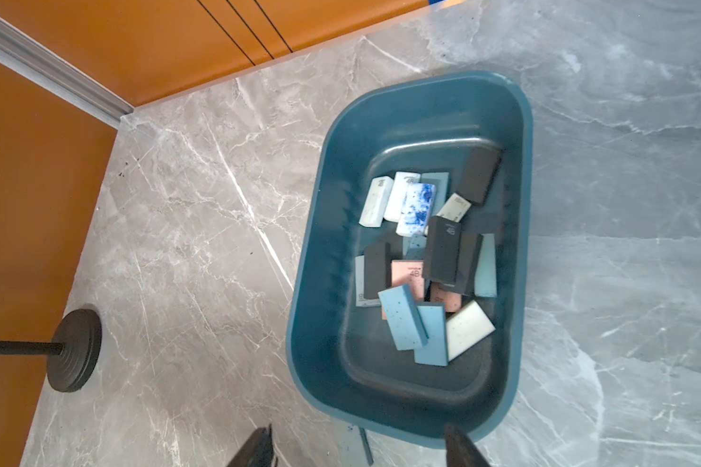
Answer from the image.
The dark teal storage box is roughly 16.3 cm across.
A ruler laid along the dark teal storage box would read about 24.5 cm.
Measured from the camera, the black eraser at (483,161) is 27.0 cm away.
